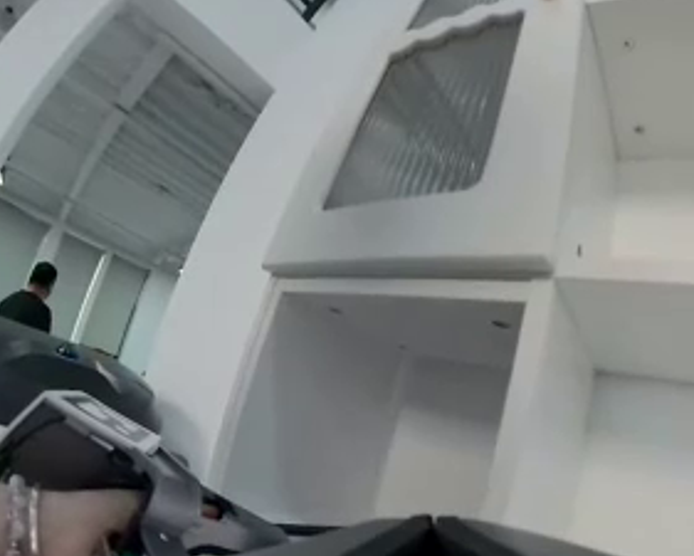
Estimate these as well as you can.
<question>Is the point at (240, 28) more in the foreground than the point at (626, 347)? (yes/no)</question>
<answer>no</answer>
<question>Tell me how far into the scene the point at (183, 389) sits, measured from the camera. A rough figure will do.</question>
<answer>1005 mm</answer>
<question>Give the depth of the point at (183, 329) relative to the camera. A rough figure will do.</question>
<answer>1161 mm</answer>
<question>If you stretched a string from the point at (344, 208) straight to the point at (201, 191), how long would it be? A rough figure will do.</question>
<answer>3394 mm</answer>
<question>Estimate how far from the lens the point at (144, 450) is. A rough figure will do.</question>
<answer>183 mm</answer>
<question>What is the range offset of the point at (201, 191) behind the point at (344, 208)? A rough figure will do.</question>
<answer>3047 mm</answer>
